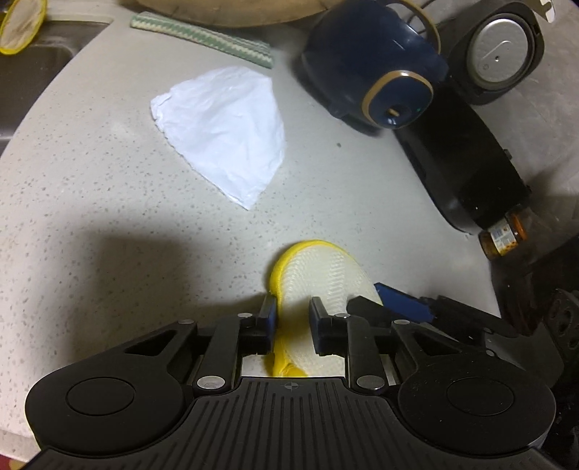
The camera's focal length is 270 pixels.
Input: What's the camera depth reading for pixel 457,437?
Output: 36 millimeters
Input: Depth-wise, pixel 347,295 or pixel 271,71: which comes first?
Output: pixel 347,295
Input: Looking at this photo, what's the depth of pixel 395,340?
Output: 86 millimeters
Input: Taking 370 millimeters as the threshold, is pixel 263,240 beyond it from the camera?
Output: no
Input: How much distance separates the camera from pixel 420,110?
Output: 345 millimeters
